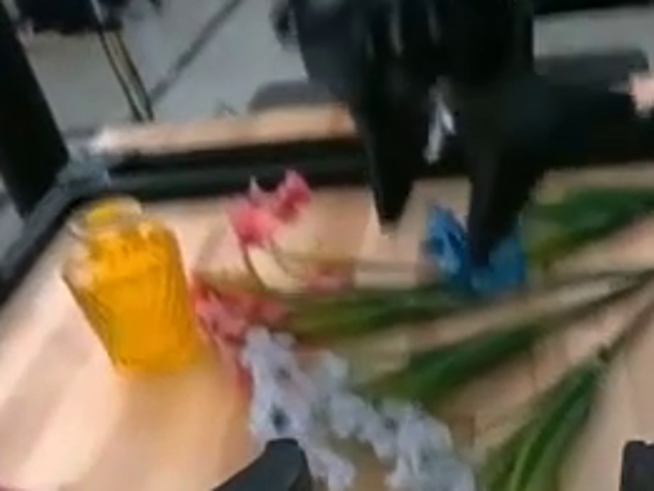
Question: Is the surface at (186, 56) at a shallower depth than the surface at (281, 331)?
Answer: No

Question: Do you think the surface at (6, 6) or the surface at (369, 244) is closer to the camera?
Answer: surface at (369, 244)

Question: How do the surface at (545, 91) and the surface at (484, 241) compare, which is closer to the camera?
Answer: surface at (545, 91)

